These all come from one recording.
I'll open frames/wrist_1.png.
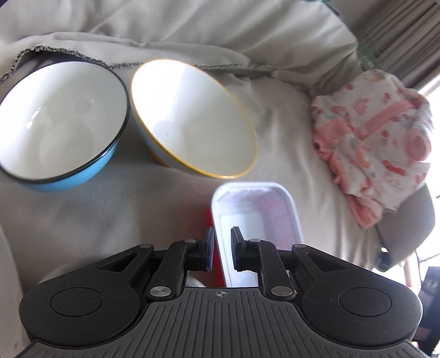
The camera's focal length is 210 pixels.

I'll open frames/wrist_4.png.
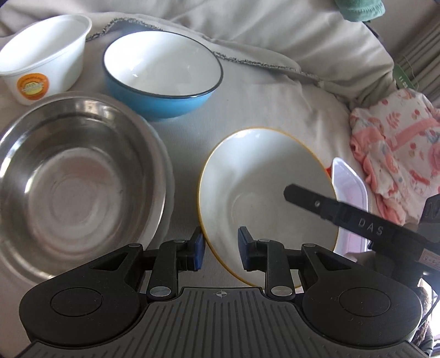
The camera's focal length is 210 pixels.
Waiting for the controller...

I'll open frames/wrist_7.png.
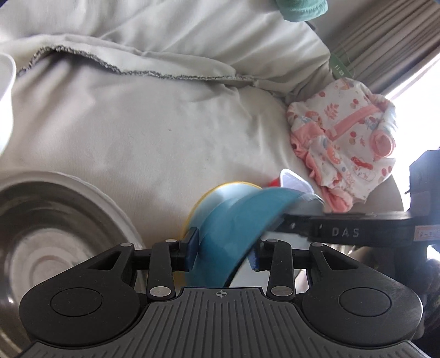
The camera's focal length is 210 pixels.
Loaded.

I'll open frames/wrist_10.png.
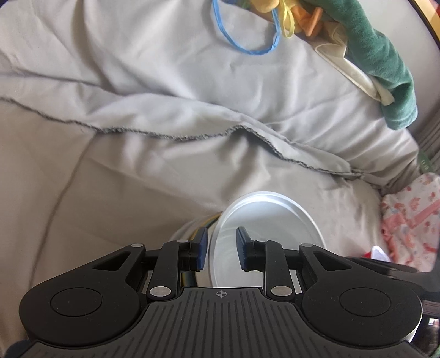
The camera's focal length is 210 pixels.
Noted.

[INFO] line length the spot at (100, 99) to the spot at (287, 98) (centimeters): 43
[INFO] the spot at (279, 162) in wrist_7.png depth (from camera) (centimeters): 42
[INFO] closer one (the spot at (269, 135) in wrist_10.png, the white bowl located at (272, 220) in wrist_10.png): white bowl located at (272, 220) in wrist_10.png
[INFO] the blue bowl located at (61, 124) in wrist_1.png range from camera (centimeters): 19
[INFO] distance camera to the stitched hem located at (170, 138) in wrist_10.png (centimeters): 38
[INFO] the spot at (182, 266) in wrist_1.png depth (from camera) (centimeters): 8
